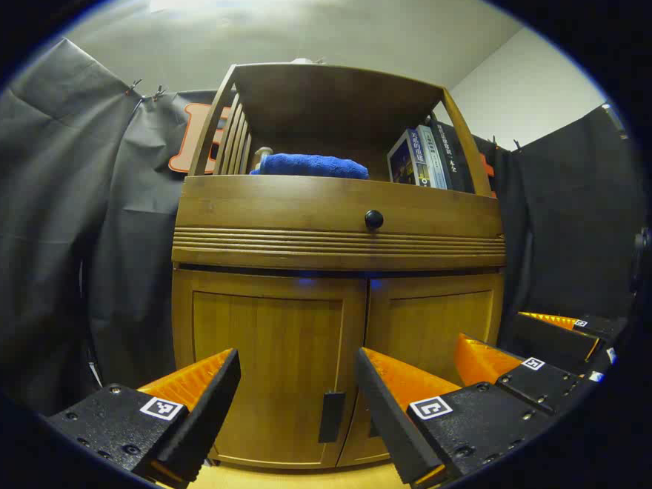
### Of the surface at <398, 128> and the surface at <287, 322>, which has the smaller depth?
the surface at <287, 322>

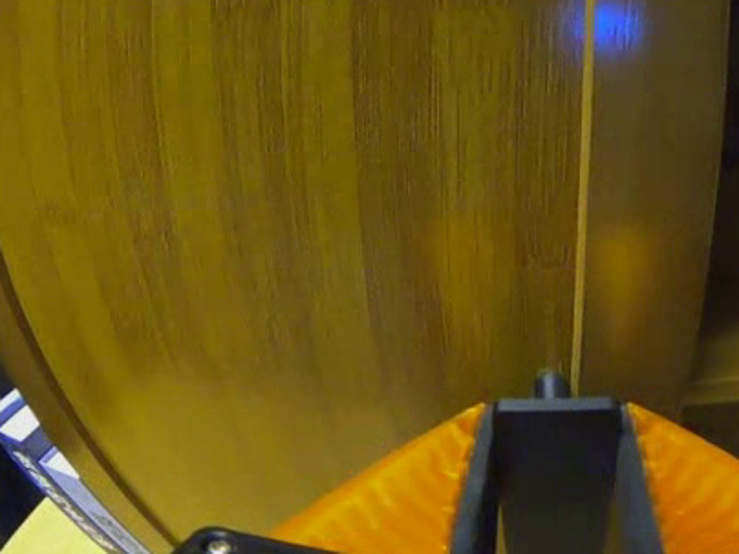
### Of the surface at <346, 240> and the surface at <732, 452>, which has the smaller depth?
the surface at <346, 240>

